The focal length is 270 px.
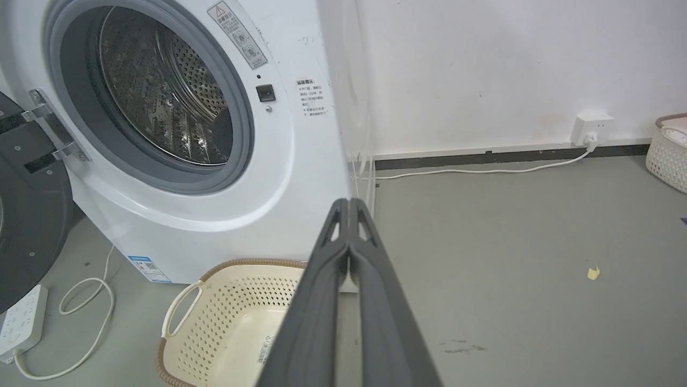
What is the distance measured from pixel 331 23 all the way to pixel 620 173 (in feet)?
3.285

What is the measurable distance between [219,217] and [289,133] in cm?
25.6

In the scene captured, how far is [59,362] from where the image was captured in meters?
0.577

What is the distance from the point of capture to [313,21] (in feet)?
0.919

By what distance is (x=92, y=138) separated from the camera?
448mm

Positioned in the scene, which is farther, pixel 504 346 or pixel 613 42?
pixel 613 42

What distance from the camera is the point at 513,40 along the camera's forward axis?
0.692 metres

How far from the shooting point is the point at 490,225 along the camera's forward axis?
71.2cm

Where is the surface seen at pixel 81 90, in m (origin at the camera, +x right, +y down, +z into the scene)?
(-0.436, -0.165, 0.422)

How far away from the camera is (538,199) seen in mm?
753

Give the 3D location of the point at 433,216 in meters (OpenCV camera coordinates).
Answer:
(0.269, 0.079, 0.773)

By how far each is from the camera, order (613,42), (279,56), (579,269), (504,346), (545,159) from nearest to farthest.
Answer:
(279,56) → (504,346) → (579,269) → (613,42) → (545,159)

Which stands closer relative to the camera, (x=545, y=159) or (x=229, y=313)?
(x=229, y=313)

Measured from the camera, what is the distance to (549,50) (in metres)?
0.695

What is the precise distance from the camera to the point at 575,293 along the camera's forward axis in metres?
0.533

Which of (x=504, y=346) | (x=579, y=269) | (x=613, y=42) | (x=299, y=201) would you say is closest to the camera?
(x=299, y=201)

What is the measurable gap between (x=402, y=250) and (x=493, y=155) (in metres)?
0.480

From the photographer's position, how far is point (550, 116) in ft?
2.605

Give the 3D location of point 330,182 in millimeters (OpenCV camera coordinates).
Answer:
(-18, -11, 403)

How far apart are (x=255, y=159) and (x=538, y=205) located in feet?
2.538

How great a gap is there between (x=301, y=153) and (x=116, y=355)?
66.8cm

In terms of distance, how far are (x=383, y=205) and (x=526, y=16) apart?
0.635 meters
